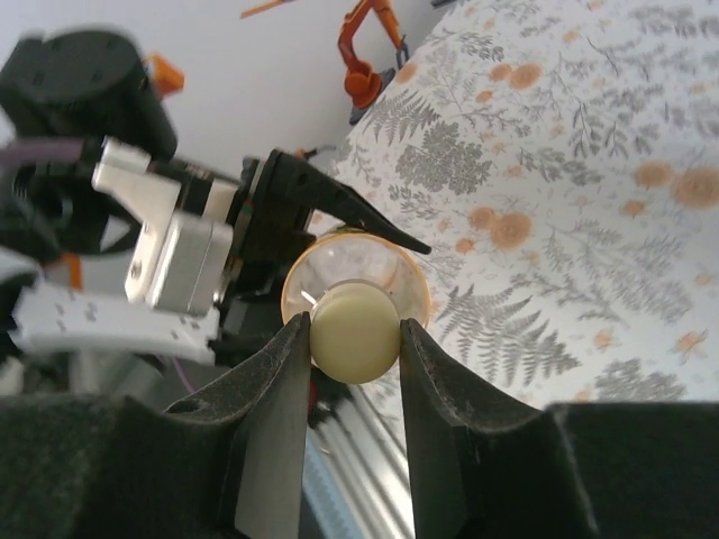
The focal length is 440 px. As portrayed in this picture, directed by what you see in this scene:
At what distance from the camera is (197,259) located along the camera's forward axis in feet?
0.584

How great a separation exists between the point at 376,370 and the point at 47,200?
21.1cm

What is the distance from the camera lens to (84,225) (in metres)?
0.248

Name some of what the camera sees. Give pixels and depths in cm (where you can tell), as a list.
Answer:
- clear shoulder (394,270)
- pale cream cap (354,330): 14.0 cm

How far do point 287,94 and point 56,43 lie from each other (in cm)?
54.0

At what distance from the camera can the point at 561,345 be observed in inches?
16.38

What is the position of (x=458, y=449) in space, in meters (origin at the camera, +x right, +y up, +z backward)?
(0.014, -0.026, -0.062)

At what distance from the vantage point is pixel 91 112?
0.686 feet

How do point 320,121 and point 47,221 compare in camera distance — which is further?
point 320,121

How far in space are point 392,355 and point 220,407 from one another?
0.253ft

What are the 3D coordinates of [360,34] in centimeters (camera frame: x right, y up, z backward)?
(-0.3, 39.1, -73.5)

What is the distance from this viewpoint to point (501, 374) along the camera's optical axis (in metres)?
0.439

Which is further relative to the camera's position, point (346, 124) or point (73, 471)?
point (346, 124)

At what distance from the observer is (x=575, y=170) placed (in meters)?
0.474

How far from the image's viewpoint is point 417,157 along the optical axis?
24.78 inches

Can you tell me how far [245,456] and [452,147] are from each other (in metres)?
0.582

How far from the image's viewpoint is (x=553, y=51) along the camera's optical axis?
55.4 centimetres
